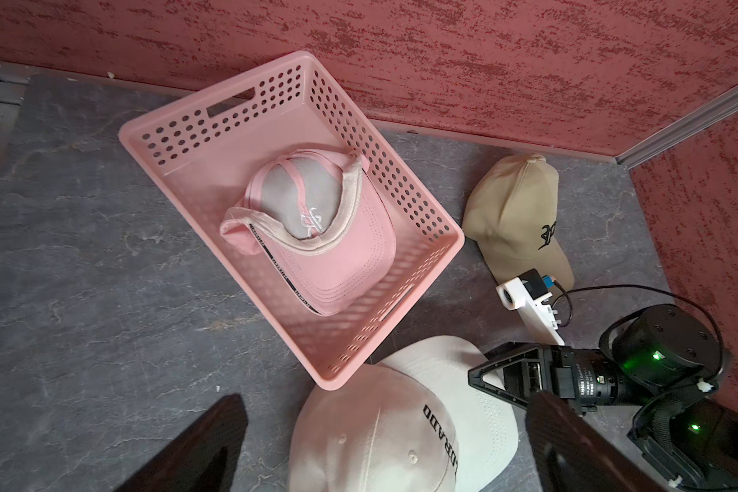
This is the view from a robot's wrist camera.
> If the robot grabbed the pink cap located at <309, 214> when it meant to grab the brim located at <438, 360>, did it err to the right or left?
Left
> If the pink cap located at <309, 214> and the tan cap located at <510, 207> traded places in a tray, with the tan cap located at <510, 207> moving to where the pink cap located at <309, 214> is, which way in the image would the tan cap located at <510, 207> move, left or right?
Left
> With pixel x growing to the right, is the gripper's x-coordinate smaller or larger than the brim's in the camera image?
Smaller
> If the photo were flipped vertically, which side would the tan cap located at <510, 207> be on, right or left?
Right
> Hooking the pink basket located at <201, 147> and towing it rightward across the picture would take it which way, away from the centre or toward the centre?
Toward the centre
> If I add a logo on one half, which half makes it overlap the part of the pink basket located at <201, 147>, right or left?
Left
